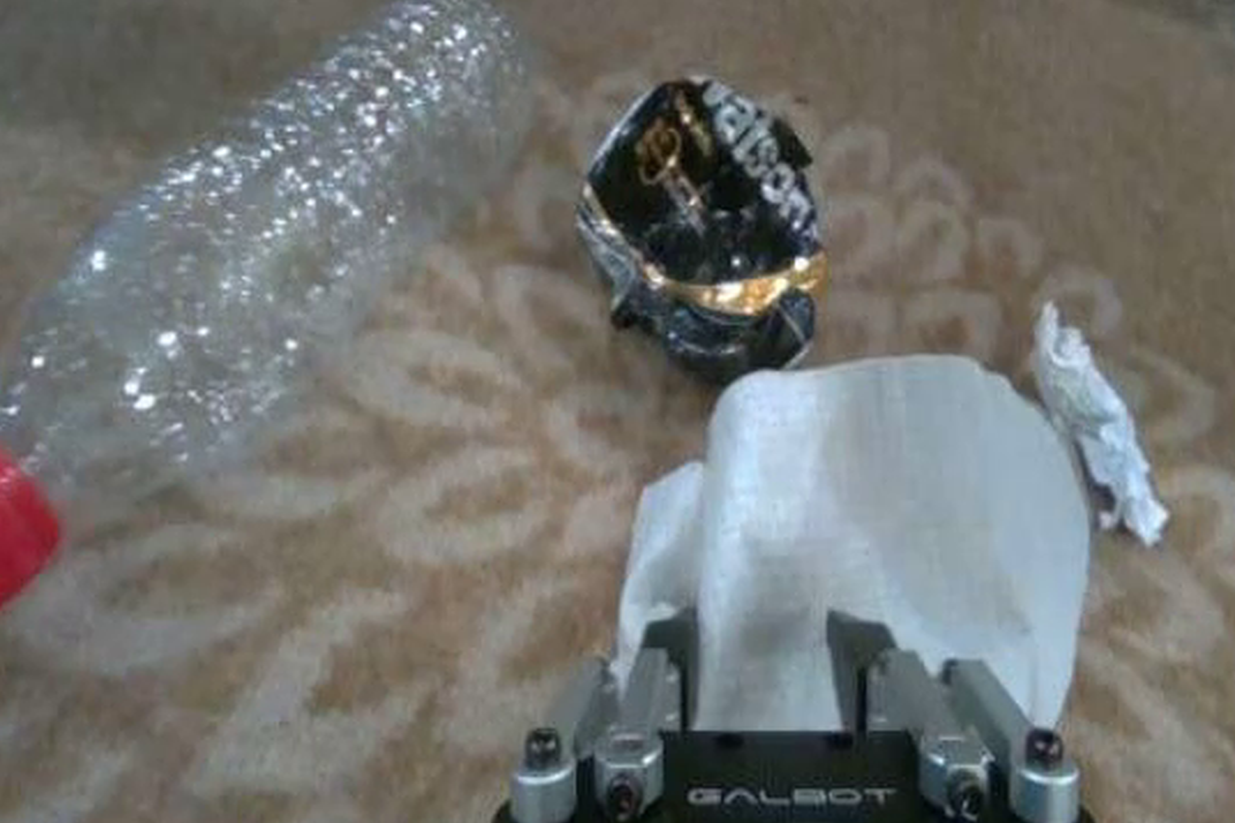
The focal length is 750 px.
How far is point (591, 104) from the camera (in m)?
0.377
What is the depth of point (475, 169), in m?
0.303
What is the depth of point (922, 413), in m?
0.209
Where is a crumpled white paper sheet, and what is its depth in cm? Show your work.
Location: (895, 506)
Edge pixels: (632, 542), (1090, 542)
Apparent size = 1090 - 632 = 458 px
Real size ≈ 13.5 cm
Distance from the camera = focal length · real size / apparent size = 750 · 13.5 / 458 = 22.1 cm
